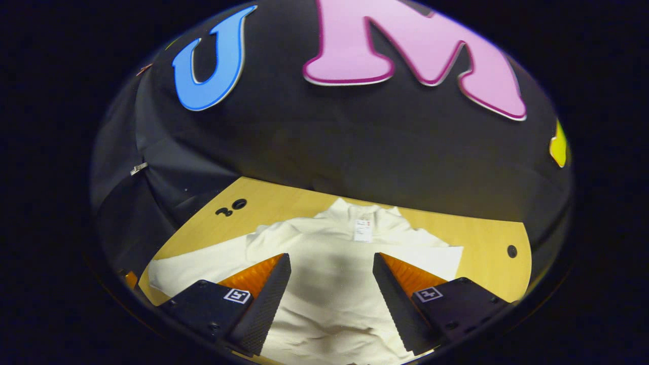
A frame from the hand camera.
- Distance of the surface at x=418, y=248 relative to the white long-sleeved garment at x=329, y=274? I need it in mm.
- 191 mm.
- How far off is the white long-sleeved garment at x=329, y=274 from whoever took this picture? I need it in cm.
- 25.2 cm.
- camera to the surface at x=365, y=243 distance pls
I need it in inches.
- 12.2 in.
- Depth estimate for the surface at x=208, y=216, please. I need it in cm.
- 41.3 cm.
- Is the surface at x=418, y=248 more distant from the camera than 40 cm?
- Nope.
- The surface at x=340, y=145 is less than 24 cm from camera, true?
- Nope.
